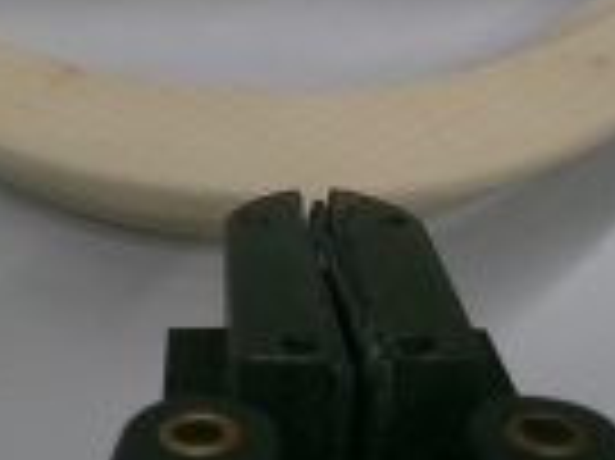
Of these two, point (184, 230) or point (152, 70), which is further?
point (152, 70)

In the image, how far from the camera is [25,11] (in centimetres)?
16.4

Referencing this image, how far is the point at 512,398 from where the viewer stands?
0.079 meters

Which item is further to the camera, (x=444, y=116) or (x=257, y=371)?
(x=444, y=116)

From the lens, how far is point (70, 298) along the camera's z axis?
14.1 centimetres

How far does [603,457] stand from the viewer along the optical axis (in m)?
0.072

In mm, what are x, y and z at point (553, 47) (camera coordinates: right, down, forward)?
(35, -26, 145)

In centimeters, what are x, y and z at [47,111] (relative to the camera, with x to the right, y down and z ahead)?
(-3.5, -1.6, 12.9)

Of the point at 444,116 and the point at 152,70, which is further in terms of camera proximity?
the point at 152,70

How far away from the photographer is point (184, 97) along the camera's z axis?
13.2 centimetres

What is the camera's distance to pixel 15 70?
133mm

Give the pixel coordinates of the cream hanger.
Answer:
[207,152]

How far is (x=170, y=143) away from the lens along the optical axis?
0.127 meters

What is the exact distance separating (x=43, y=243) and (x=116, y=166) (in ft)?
0.088

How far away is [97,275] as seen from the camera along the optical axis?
0.468ft

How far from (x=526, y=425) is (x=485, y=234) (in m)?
0.077
